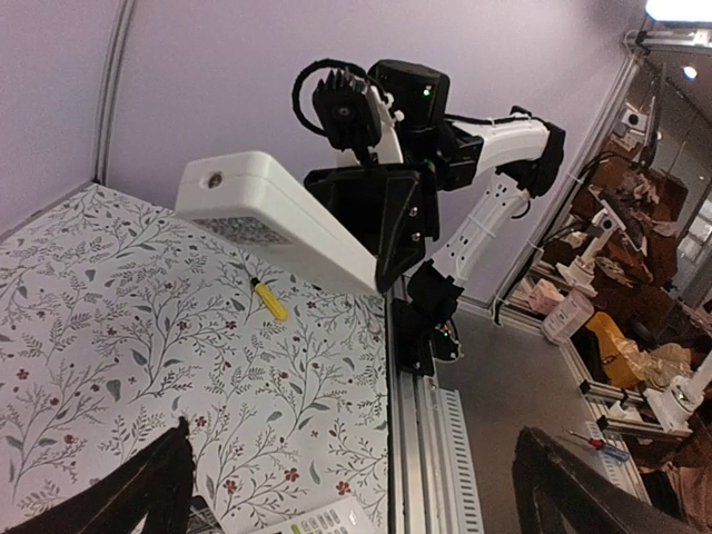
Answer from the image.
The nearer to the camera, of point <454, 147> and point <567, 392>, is point <454, 147>.
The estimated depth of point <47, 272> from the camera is 46.6 cm.
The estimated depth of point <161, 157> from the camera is 75.5 cm.
